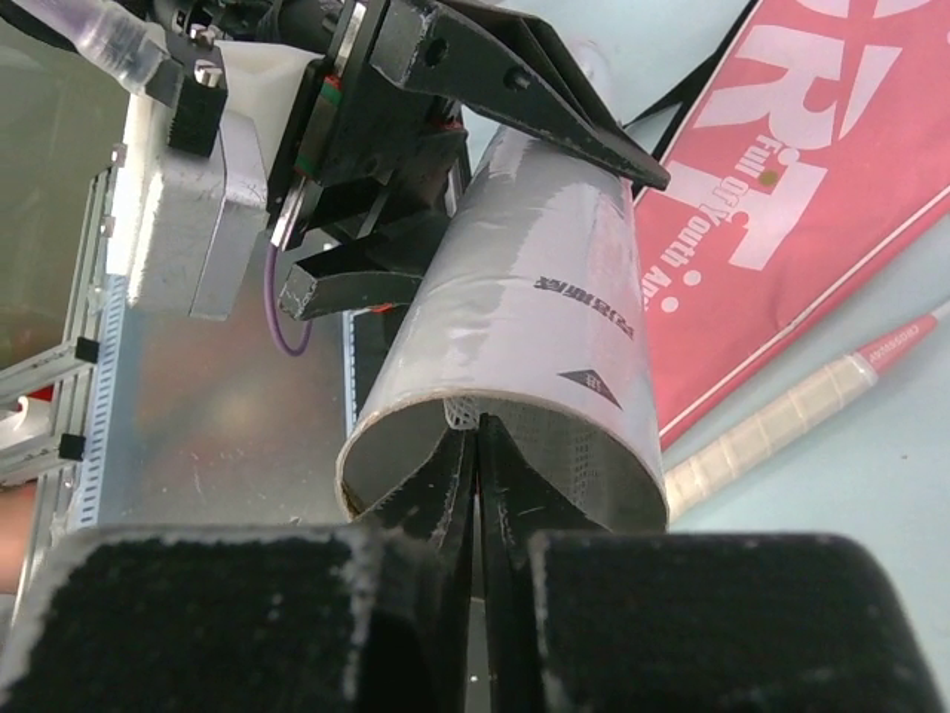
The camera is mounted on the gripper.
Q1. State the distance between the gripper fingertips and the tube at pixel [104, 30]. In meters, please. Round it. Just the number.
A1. 0.11

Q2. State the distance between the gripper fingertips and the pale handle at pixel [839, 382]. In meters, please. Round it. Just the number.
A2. 0.28

